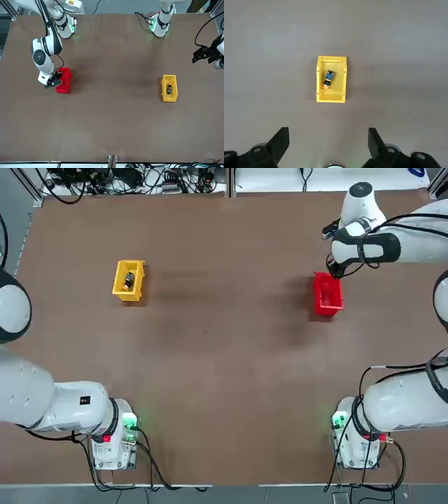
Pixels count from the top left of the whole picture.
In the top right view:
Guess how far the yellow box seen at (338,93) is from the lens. About 0.60 metres
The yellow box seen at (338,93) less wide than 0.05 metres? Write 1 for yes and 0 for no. 0
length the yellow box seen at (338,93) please About 0.19 metres
